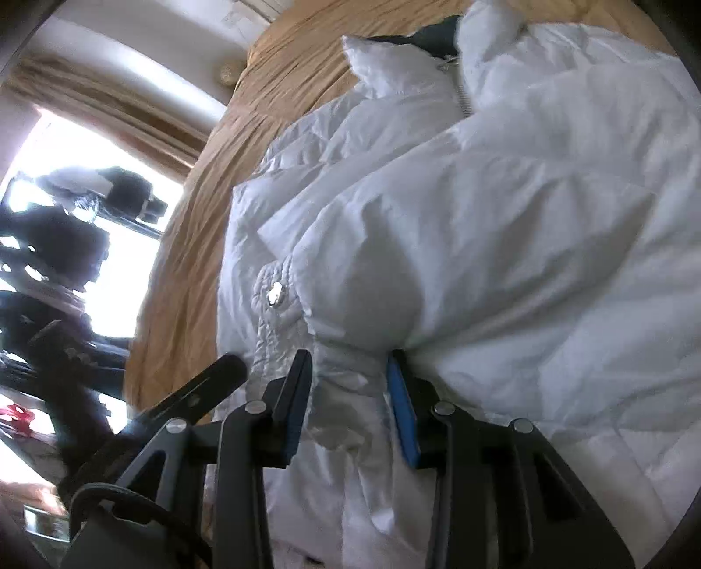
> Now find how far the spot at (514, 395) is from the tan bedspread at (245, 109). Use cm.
55.9 centimetres.
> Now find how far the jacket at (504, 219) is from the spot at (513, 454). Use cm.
7.8 centimetres.
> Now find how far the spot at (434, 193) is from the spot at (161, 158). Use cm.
184.4 centimetres.
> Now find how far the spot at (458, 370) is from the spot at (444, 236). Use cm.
5.3 centimetres.
